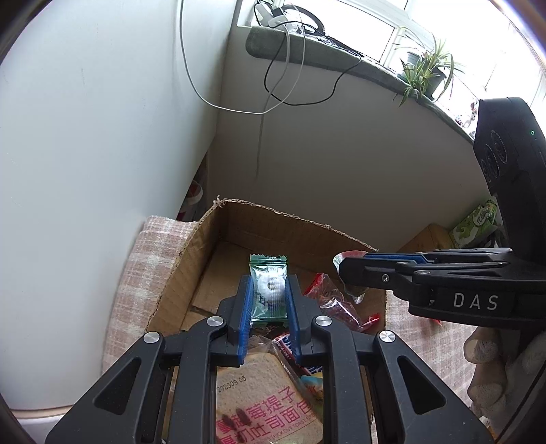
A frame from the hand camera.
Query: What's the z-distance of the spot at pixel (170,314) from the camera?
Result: 13.8 cm
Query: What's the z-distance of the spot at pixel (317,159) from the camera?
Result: 57.0 cm
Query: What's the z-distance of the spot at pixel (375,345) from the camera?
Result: 6.4 cm
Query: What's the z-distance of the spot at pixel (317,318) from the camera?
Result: 7.9 cm
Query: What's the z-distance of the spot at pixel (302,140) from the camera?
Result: 52.7 cm
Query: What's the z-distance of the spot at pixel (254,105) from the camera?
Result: 45.5 cm
